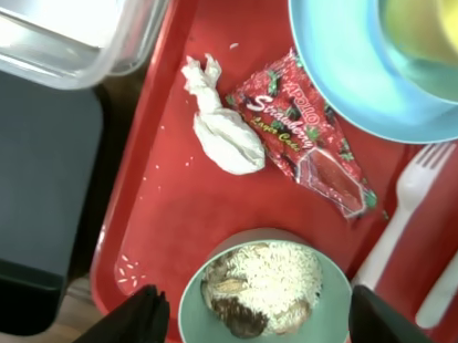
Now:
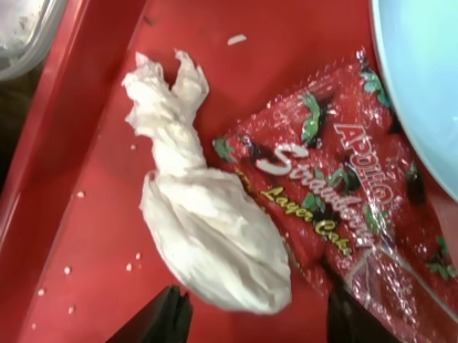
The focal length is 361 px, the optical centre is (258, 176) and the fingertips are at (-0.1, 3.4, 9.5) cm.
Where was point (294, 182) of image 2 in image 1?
[266, 114]
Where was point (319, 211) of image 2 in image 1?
[280, 129]
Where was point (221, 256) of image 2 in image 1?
[231, 146]
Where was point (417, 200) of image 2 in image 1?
[331, 122]
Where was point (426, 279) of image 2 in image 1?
[339, 162]
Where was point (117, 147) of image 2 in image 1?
[178, 102]
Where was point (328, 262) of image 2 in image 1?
[287, 155]
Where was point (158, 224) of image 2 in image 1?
[202, 133]
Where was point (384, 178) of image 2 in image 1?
[313, 110]
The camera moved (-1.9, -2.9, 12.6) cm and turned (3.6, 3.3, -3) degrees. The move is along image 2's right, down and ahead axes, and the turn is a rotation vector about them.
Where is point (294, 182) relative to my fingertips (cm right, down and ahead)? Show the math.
Same point in image 1: (266, 114)
Lens distortion: small
With the camera's turn undone = (266, 114) rotated by (-3.6, -3.3, 3) degrees = (248, 137)
Disparity in x = 248 - 294 = -46 px
Pixels from centre = 248 - 258 = -10 px
Depth = (focal length * move right - pixels from centre * move ahead) / disparity = (361 * (-1.9) - (-10) * 12.6) / (-46) = (-685.9 - (-126)) / (-46) = -559.9 / (-46) = 12.2 cm
Right of the camera = (x - centre x) * depth / focal length = (294 - 258) * 12.2 / 361 = 1.2 cm
Down from the camera = (y - centre y) * depth / focal length = (182 - 176) * 12.2 / 361 = 0.2 cm
From the fingertips = (right, down, depth) - fingertips = (1.2, 0.2, 12.2) - (-0.1, 3.4, 9.5) = (1.3, -3.2, 2.7) cm
Between the fingers? no
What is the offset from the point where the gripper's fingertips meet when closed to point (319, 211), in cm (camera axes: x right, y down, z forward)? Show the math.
Same point in image 1: (280, 129)
Lens distortion: small
With the camera's turn undone = (280, 129) rotated by (-3.6, -3.3, 3) degrees = (261, 153)
Disparity in x = 261 - 319 = -58 px
Pixels from centre = 261 - 258 = 3 px
Depth = (focal length * move right - pixels from centre * move ahead) / disparity = (361 * (-1.9) - 3 * 12.6) / (-58) = (-685.9 - 37.8) / (-58) = -723.7 / (-58) = 12.5 cm
Right of the camera = (x - centre x) * depth / focal length = (319 - 258) * 12.5 / 361 = 2.1 cm
Down from the camera = (y - centre y) * depth / focal length = (211 - 176) * 12.5 / 361 = 1.2 cm
From the fingertips = (right, down, depth) - fingertips = (2.1, 1.2, 12.5) - (-0.1, 3.4, 9.5) = (2.2, -2.2, 3.0) cm
Between the fingers? no
